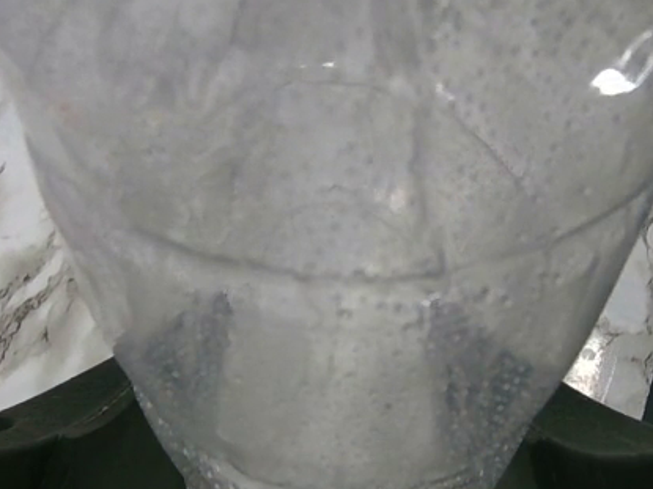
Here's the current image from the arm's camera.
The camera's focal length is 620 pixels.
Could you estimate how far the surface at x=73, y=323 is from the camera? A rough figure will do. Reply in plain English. Looking through the camera, the surface at x=73, y=323 is about 33cm away.
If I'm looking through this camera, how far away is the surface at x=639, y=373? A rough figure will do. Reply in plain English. The camera is separated from the surface at x=639, y=373 by 30cm.
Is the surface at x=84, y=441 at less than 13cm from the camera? Yes
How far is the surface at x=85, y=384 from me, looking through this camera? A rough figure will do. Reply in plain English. The z-distance from the camera to the surface at x=85, y=384 is 10cm.
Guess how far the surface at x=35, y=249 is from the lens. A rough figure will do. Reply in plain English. The surface at x=35, y=249 lies at roughly 34cm from the camera.
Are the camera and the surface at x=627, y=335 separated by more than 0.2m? Yes
